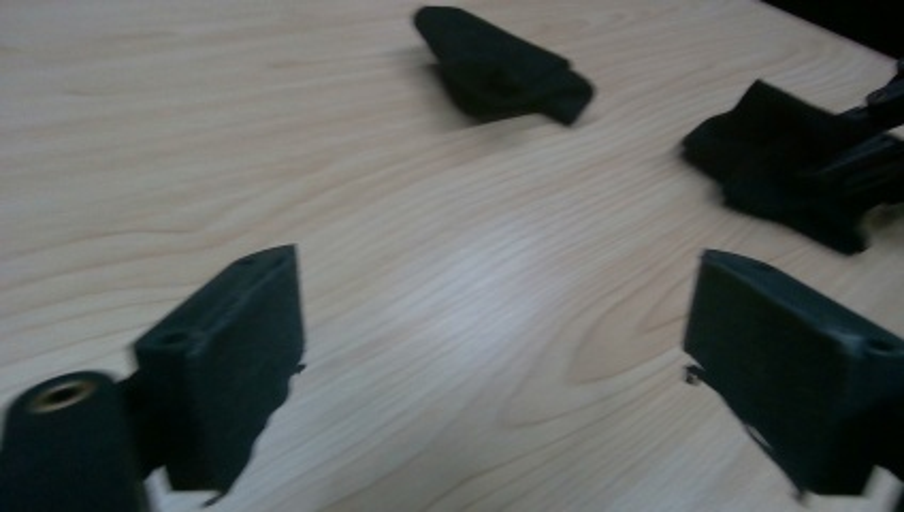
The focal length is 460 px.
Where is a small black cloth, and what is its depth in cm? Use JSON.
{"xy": [510, 80], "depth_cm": 22.4}
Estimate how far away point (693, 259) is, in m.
0.200
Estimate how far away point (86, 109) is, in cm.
20.4
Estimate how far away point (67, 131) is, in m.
0.192
